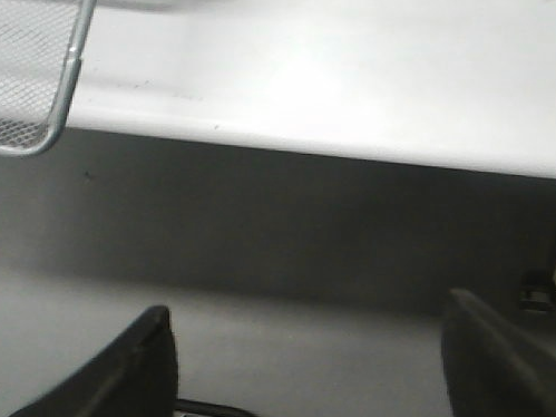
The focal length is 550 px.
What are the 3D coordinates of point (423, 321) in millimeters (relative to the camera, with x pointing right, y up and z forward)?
(286, -222, 1075)

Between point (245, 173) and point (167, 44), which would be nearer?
point (167, 44)

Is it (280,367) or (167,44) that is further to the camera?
(280,367)

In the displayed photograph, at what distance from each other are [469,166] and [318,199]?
784mm

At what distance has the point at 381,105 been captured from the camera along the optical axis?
368mm

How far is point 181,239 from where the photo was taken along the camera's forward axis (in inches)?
44.95

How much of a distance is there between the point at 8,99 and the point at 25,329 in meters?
0.861

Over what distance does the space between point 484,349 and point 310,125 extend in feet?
0.949

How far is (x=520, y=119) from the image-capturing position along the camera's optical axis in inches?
14.13

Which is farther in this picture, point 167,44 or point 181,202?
point 181,202

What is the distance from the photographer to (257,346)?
108.8cm

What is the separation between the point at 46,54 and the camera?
391 millimetres

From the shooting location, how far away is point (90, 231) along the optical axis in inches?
45.66

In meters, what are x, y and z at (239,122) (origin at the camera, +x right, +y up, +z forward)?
(-0.026, 0.059, 0.371)

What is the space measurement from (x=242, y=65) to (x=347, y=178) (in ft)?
2.596

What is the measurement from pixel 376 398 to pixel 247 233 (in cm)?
40.4

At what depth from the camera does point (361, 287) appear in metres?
1.099

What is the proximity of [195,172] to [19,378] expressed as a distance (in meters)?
0.521

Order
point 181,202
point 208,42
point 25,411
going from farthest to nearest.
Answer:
point 181,202
point 208,42
point 25,411

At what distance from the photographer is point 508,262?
1085mm

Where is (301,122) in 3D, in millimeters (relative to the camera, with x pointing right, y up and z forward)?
(16, 58, 369)

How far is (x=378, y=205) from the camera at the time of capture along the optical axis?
1.135m

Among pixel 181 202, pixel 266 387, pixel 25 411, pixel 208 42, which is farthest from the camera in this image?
pixel 181 202
